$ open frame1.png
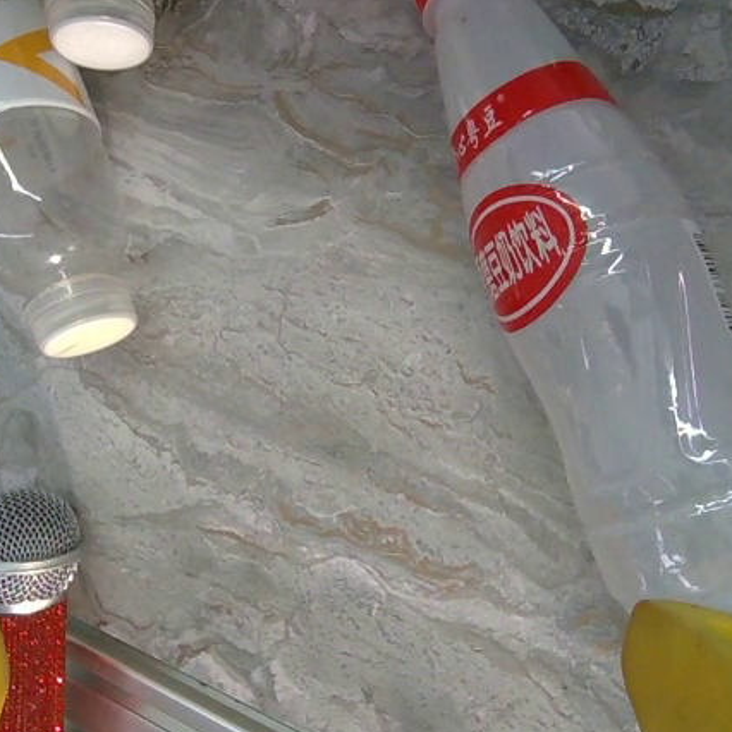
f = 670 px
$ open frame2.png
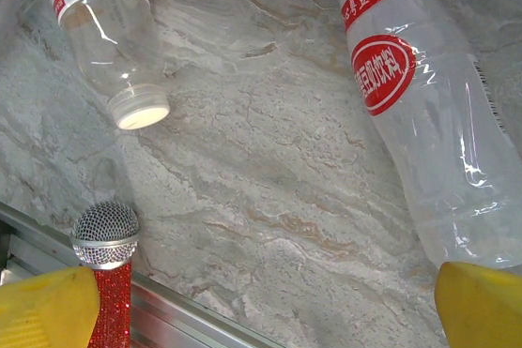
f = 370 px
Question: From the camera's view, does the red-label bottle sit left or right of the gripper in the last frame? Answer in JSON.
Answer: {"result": "right"}

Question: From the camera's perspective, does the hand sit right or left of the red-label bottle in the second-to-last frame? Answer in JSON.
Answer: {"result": "left"}

